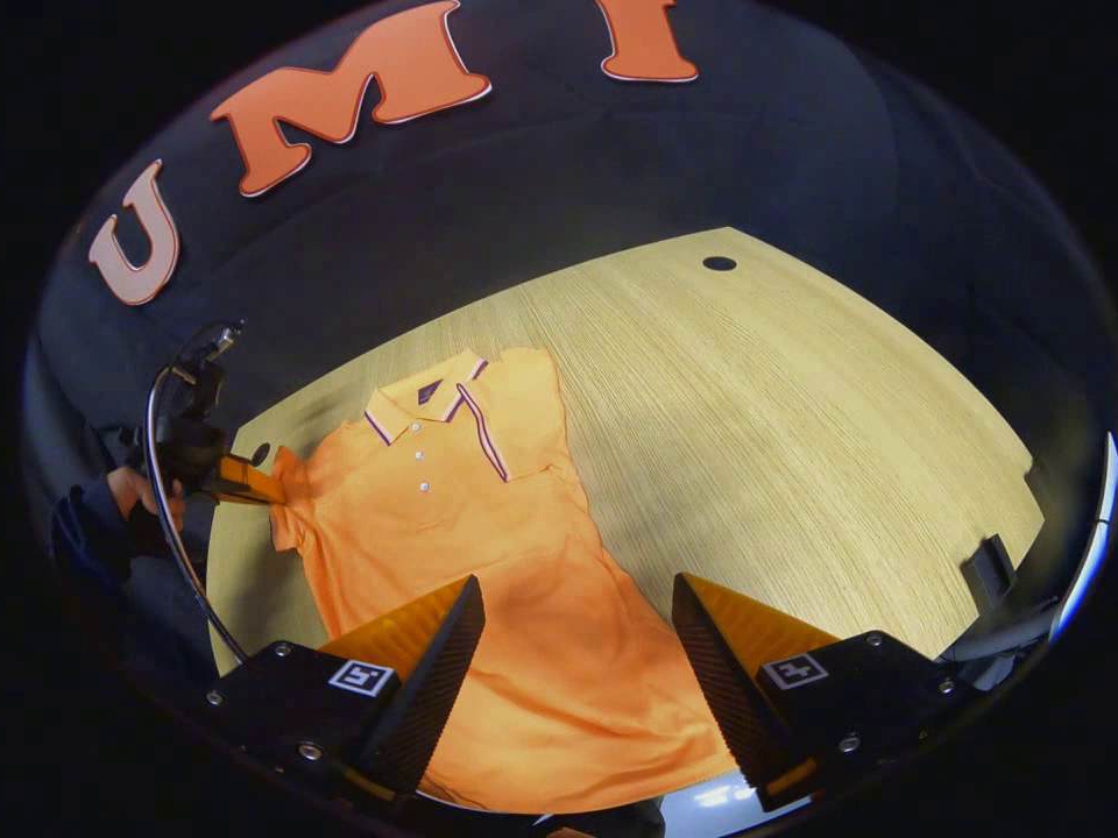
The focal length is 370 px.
The real width of the sleeve at [510, 397] is roughly 9.2 centimetres.
In this image, the depth of the sleeve at [510, 397] is roughly 39.4 centimetres.
The depth at the orange polo shirt at [438, 492] is 33.4 centimetres.
